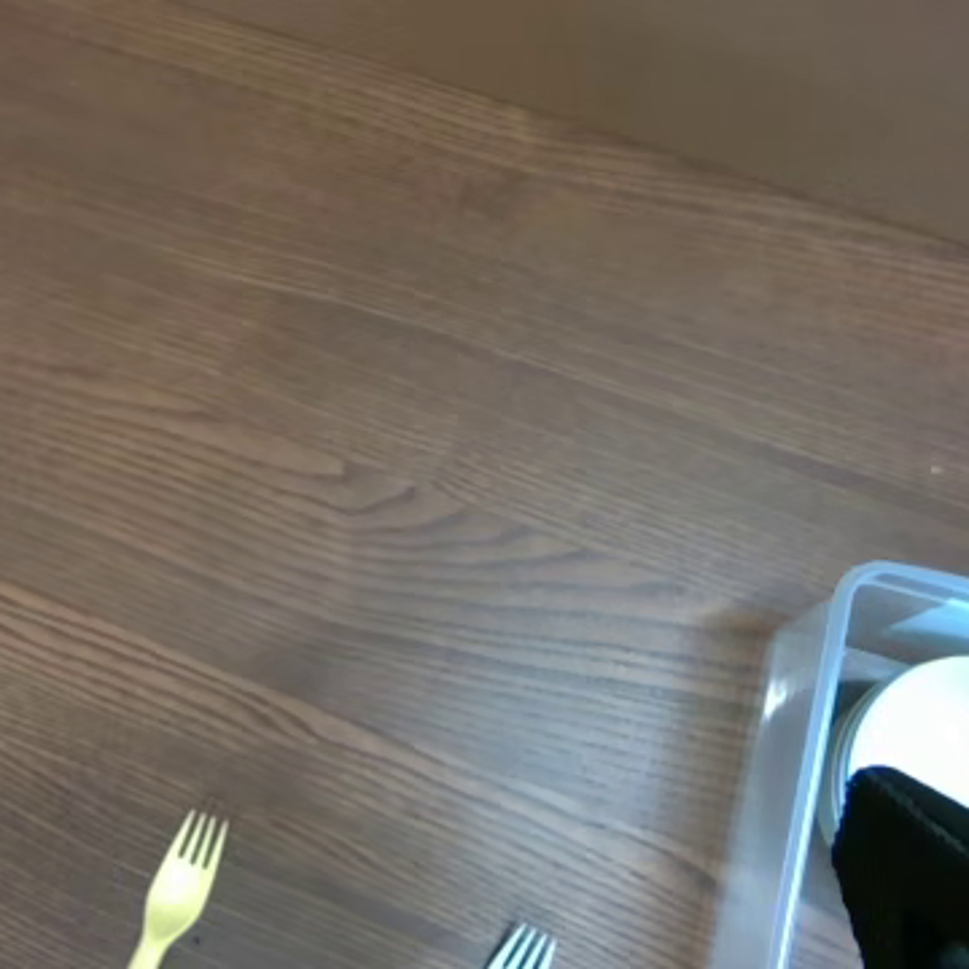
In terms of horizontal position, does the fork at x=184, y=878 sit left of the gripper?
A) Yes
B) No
A
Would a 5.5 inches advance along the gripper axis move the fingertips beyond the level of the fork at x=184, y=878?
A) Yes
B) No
B
